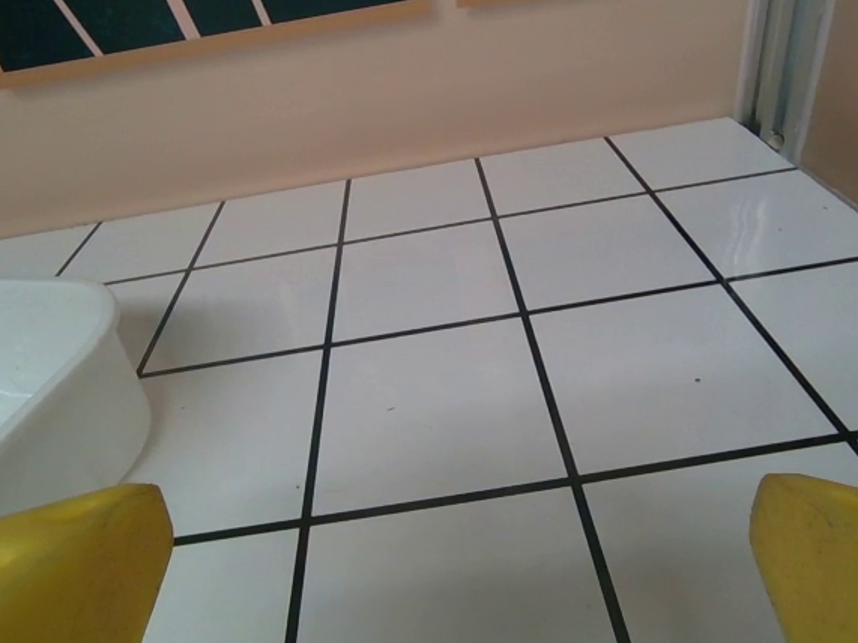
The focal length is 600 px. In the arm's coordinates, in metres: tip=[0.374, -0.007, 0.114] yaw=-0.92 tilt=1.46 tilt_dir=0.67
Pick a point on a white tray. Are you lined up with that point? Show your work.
White tray: pixel (38, 362)
Where the gripper would land, going straight down: below the image
Error right in the image ≈ -0.213 m
Error up in the image ≈ 0.161 m
Image right, in the arm's axes = (cos(yaw), sin(yaw)) = (cos(-0.92), sin(-0.92)) = (0.606, -0.796)
Image up, in the arm's axes = (-sin(yaw), cos(yaw)) = (0.796, 0.606)
Move = error right * image right + error up * image up = -0.213 * (0.606, -0.796) + 0.161 * (0.796, 0.606) = (-0.001, 0.267) m
New position = tip + move = (0.374, -0.007) + (-0.001, 0.267) = (0.373, 0.260) m
Distance to move = sqrt((-0.001)^2 + 0.267^2) = 0.267 m
Lined up (within 0.02 m)? 0.267 >= 0.02, so no
